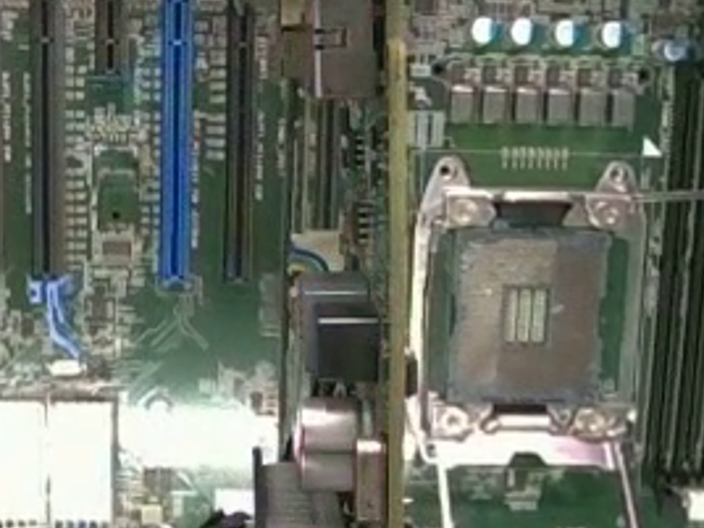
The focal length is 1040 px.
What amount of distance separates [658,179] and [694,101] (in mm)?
27

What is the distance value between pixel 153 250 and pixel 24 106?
0.202 feet

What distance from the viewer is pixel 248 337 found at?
13.38 inches

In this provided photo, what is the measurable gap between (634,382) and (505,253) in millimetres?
63

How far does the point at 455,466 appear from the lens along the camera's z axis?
0.35 m

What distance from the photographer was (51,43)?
0.31 m

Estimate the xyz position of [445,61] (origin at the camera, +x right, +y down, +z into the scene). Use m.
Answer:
(0.029, -0.064, 0.332)

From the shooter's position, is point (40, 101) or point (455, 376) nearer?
point (40, 101)

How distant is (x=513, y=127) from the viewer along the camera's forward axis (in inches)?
13.31

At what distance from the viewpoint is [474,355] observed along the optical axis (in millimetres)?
348

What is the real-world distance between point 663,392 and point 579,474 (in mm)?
39

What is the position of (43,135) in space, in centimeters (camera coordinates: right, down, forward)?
(-9.8, -4.1, 31.9)

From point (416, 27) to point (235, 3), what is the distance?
0.189 feet

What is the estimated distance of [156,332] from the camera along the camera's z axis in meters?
0.34

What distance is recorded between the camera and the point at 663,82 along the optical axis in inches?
13.40

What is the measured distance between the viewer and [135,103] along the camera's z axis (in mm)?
324

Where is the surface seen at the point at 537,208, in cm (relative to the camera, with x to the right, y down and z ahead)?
(5.9, -1.8, 34.1)

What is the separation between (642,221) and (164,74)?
6.38 inches

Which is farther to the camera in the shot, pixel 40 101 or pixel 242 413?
pixel 242 413

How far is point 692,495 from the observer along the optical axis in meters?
0.35
